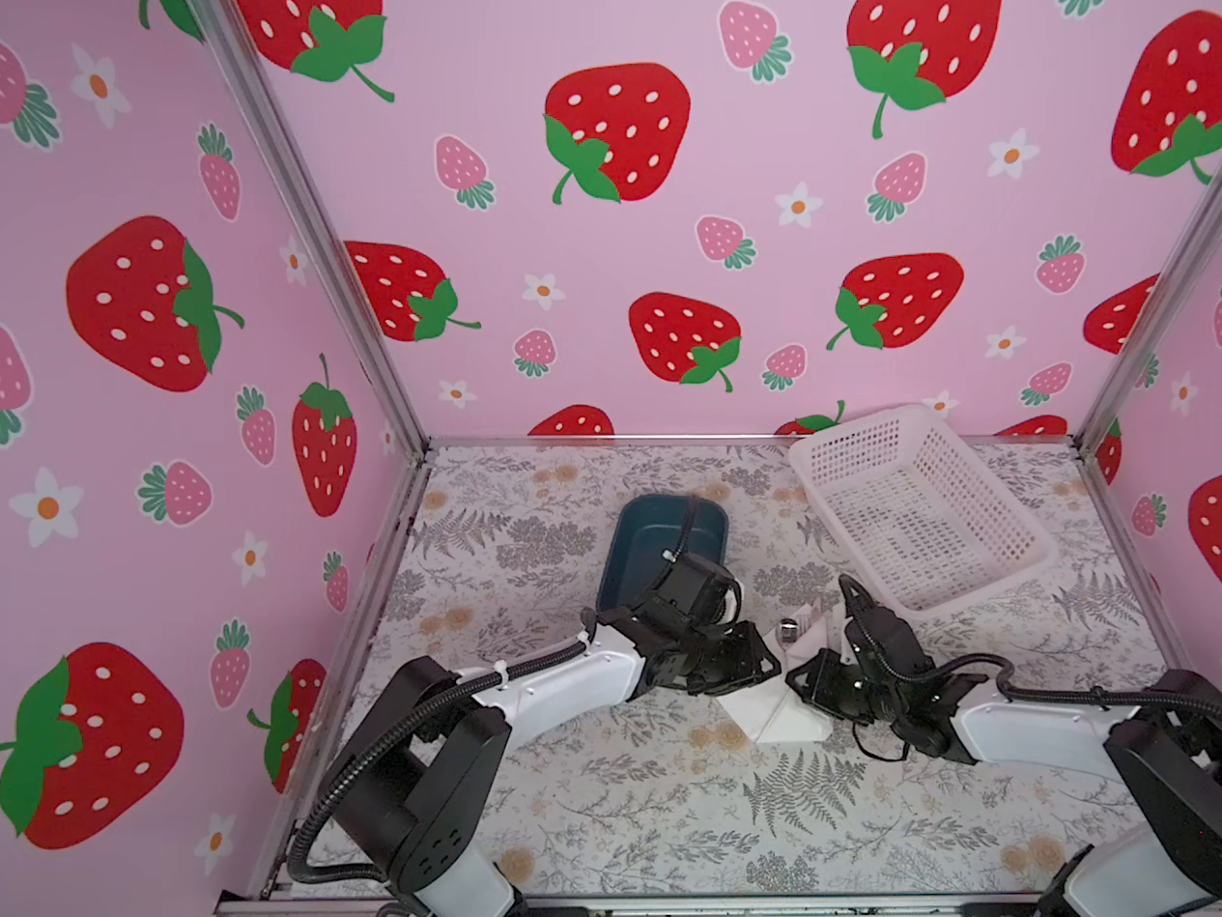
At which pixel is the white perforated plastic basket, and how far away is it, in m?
(924, 526), 1.123 m
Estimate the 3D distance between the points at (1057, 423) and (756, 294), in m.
0.606
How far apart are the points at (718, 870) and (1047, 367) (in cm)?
92.7
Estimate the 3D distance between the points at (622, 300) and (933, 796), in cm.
81.4
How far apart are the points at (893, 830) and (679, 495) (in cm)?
58.9
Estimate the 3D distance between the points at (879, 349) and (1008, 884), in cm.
77.1
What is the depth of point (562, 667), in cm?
56.3
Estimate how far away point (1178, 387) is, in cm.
104.5
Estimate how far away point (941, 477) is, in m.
1.138
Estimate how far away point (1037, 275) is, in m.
1.048
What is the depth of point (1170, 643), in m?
1.046
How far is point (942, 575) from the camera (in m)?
1.062
